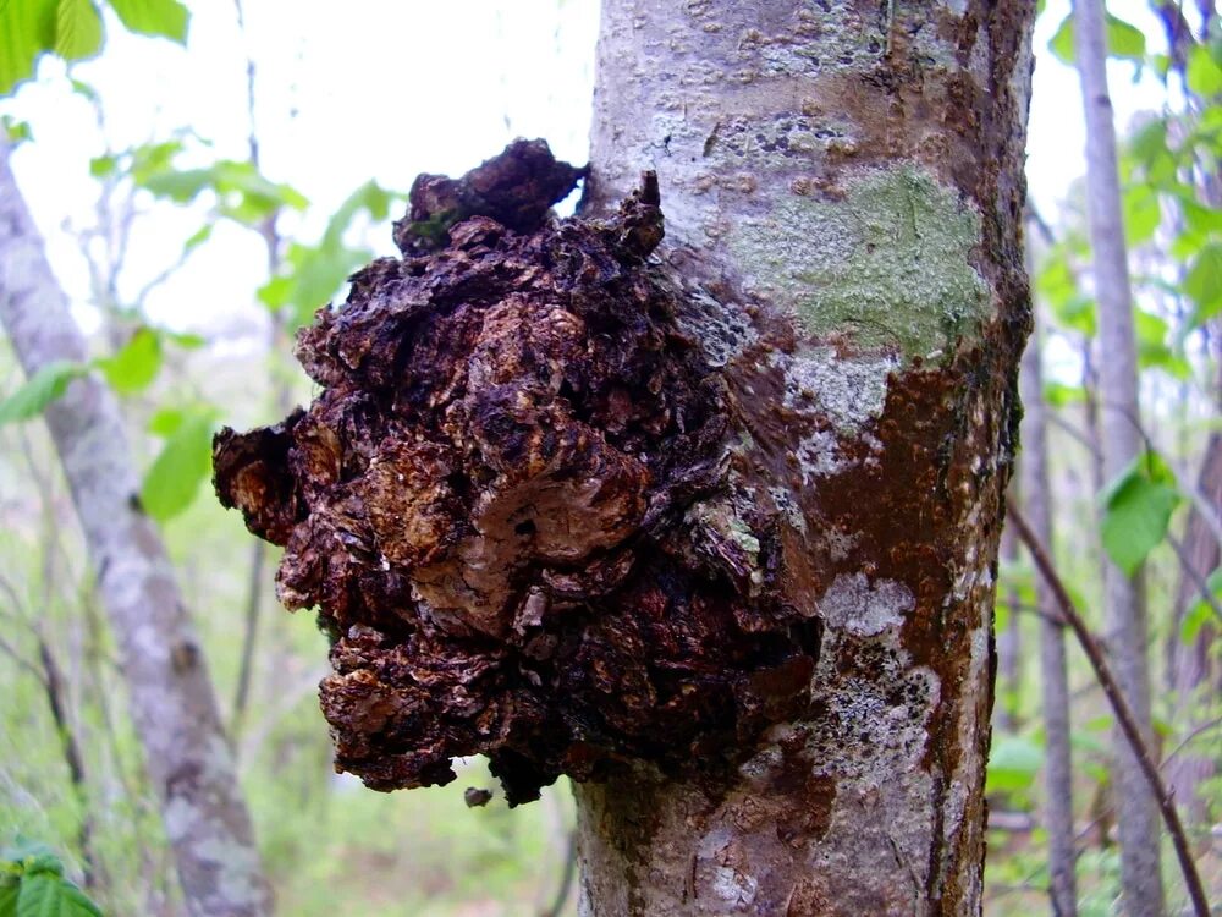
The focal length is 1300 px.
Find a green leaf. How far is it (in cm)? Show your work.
Position in the image: (1138, 510)
Edge pixels: (1119, 567), (1156, 452)
Size in pixels = sqrt((1156 - 1119)^2 + (567 - 452)^2) = 121 px
Physical size: about 7.3 cm
Depth = focal length * physical size / size in pixels = 1300 * 7.3 / 121 = 78.4 cm
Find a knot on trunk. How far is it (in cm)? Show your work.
Position in the image: (518, 503)
Edge pixels: (430, 180), (596, 777)
Size in pixels = sqrt((596 - 430)^2 + (777 - 180)^2) = 620 px
Physical size: about 21.5 cm
Depth = focal length * physical size / size in pixels = 1300 * 21.5 / 620 = 45.1 cm
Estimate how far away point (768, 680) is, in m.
0.437
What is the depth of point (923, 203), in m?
0.477
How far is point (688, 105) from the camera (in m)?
0.490
